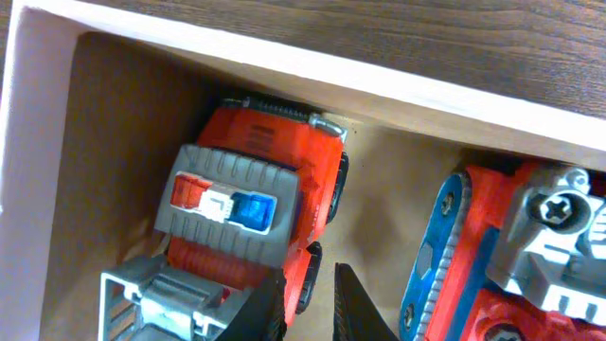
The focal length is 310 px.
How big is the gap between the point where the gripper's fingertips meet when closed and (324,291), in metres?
0.072

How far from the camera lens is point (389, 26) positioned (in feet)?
0.471

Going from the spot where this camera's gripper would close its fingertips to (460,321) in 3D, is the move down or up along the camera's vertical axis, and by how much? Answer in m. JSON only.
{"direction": "down", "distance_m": 0.021}

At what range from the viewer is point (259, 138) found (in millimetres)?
110

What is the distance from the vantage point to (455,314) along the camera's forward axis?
0.115 meters

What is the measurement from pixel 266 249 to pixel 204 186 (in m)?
0.028

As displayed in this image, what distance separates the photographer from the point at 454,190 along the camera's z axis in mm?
128

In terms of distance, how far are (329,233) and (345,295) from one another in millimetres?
83

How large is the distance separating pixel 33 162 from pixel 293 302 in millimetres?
93

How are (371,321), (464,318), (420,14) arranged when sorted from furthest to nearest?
1. (420,14)
2. (464,318)
3. (371,321)

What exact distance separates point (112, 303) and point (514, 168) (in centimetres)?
14.4

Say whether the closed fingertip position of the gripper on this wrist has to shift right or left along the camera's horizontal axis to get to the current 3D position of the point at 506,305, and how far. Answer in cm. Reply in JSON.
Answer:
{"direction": "right", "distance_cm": 6.4}

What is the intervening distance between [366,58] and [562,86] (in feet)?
0.287

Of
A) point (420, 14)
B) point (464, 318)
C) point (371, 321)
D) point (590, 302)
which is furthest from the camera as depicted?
point (420, 14)

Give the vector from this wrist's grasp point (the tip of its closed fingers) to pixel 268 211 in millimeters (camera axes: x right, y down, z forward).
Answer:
(-10, -22, 0)

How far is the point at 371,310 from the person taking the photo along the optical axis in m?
0.066

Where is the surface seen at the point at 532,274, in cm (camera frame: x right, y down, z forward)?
(6.7, 3.0, 8.8)

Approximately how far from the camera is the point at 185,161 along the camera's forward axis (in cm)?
9.8

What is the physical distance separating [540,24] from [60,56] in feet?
0.578

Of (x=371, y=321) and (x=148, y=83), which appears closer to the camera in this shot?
(x=371, y=321)

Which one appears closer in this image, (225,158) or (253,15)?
(225,158)

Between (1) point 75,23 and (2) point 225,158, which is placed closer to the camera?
(1) point 75,23

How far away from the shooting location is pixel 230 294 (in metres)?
0.096

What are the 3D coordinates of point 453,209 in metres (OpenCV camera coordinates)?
(0.062, 0.016, 0.125)

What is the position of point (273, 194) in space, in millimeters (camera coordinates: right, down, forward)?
(-8, 8, 97)

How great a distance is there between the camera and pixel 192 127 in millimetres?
117

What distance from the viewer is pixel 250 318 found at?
63mm
